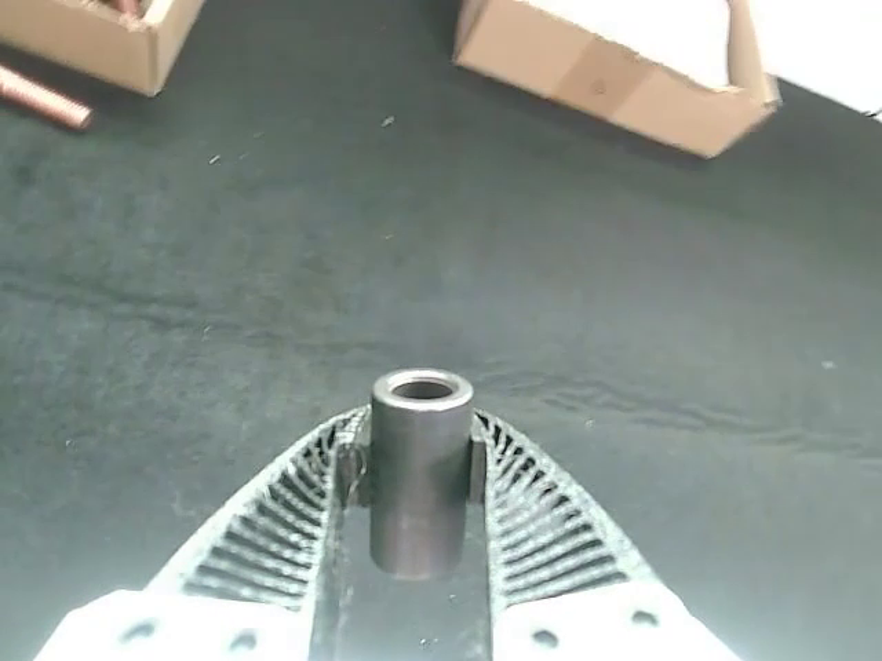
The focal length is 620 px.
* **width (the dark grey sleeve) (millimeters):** 20
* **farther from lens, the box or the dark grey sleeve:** box
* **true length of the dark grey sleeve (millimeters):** 42
